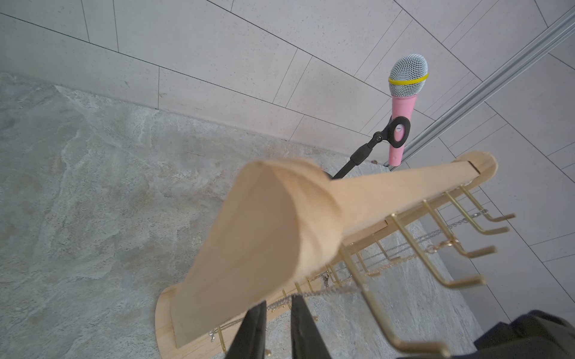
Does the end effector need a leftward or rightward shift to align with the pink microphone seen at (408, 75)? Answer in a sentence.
From the hand's current position, the pink microphone seen at (408, 75) is to the right.

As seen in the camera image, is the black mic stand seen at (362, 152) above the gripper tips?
Yes.

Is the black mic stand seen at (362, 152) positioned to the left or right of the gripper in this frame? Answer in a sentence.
In the photo, the black mic stand seen at (362, 152) is found to the right of the gripper.

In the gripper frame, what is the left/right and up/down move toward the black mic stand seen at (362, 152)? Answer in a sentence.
In the tool frame, pointing the fingers straight at the black mic stand seen at (362, 152) calls for a shift of 16.5cm to the right and 3.3cm down.

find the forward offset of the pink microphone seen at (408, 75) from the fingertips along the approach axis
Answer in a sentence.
Measured along the approach axis, the fingertips are short of the pink microphone seen at (408, 75) by 26.3cm.

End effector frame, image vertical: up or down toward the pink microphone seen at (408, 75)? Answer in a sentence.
Pointing the TCP at the pink microphone seen at (408, 75) means moving it in the image up.

